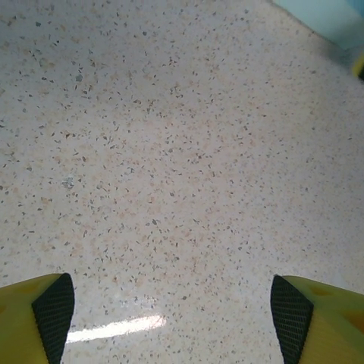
- Estimate the straight-line distance from the gripper tips to the box located at (335, 16).
- About 12.8 in.
